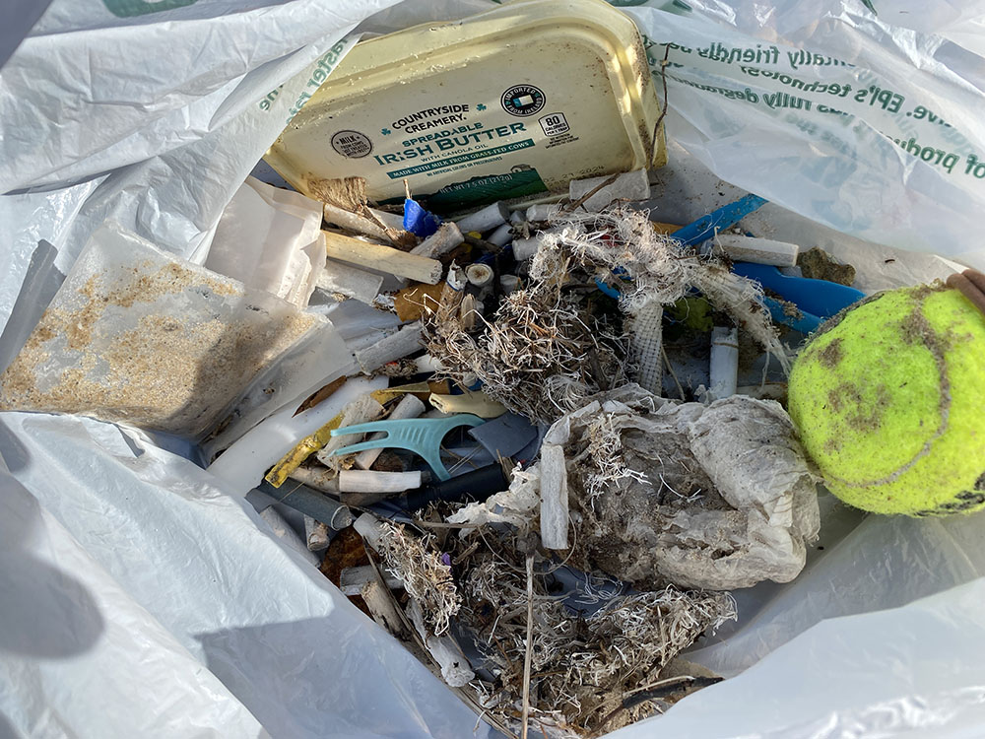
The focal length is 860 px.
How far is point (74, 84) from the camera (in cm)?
21.3
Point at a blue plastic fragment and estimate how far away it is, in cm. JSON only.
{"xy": [701, 230], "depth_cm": 28.3}
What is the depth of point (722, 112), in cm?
26.2
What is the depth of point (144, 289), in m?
0.25
